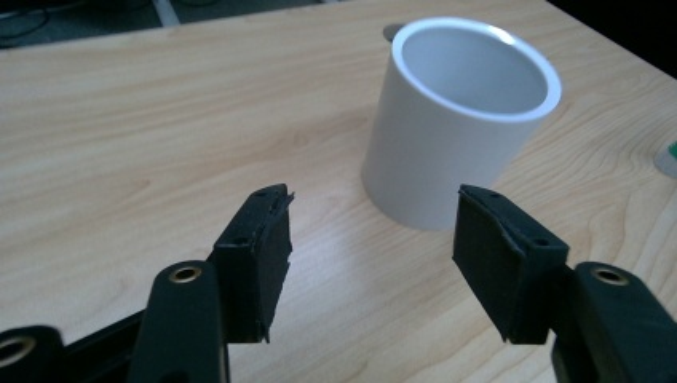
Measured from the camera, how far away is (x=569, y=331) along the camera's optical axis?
0.066 m

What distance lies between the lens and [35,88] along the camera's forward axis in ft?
0.842

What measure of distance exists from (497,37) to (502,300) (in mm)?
167

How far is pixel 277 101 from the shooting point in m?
0.281

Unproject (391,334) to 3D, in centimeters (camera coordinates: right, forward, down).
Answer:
(2.8, 18.3, 7.5)

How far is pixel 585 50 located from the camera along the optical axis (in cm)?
39.5

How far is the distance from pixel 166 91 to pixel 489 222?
0.270 meters

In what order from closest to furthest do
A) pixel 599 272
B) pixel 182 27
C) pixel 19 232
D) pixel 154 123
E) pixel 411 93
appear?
pixel 599 272 < pixel 411 93 < pixel 19 232 < pixel 154 123 < pixel 182 27

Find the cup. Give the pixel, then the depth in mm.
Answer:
[454, 120], 153 mm

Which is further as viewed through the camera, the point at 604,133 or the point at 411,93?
the point at 604,133

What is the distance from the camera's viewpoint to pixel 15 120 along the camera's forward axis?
0.777ft

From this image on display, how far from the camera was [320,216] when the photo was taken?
8.69 inches

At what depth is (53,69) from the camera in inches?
10.68

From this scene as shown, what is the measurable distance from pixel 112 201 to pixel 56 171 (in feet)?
0.149

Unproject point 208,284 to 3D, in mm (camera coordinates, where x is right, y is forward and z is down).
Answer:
(-24, 64, 17)

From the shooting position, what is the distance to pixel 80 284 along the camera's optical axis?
0.179 meters

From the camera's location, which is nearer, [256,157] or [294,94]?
[256,157]

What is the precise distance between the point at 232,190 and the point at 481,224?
0.173 m
